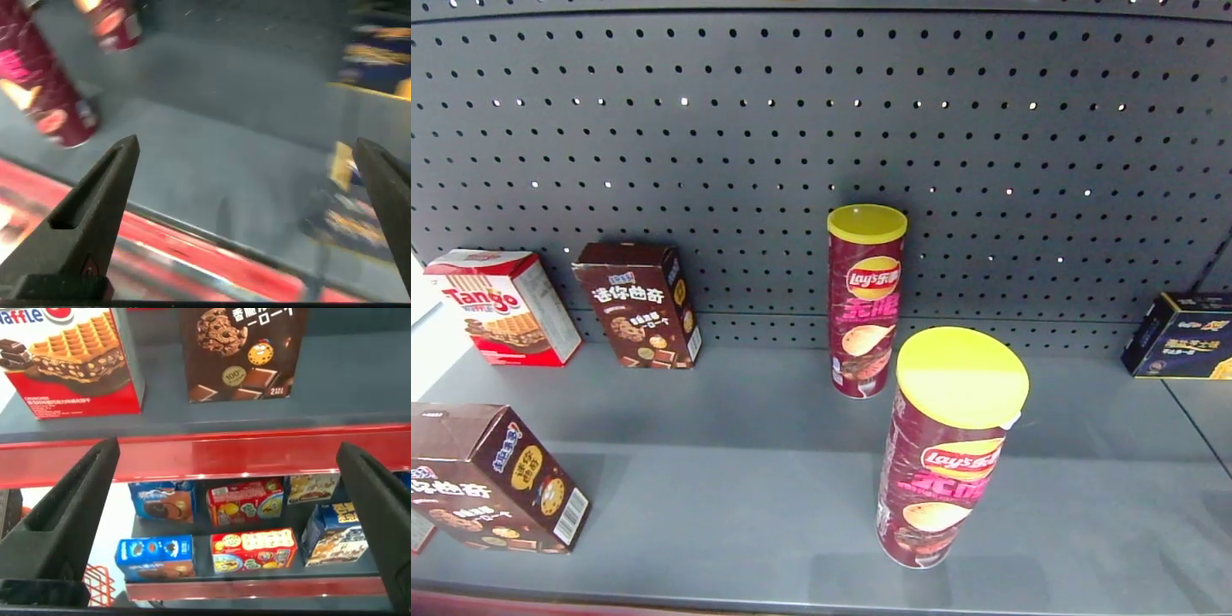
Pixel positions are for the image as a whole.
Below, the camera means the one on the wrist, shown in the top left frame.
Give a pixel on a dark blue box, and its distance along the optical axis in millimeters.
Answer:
(356, 224), 207 millimeters

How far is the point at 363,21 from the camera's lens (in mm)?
282

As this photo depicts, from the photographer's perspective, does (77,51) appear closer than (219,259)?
No

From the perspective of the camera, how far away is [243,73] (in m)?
0.39

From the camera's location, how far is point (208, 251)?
10.86 inches

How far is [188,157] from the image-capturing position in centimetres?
32.6

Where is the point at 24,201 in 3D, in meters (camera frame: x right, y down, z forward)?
(-0.225, 0.059, 0.367)

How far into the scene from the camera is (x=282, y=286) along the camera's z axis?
0.26m

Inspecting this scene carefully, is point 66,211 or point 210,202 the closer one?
point 66,211

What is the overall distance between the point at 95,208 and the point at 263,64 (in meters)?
0.36

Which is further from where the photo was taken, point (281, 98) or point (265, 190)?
point (281, 98)

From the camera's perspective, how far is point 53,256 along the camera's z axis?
0.07 m

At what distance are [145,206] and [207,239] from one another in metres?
0.07

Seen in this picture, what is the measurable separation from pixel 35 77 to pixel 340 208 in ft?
0.97

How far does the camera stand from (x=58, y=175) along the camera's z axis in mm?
332

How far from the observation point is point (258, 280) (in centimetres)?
26.5

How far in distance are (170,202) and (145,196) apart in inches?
1.17

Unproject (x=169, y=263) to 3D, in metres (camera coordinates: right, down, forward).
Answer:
(-0.039, 0.120, 0.311)
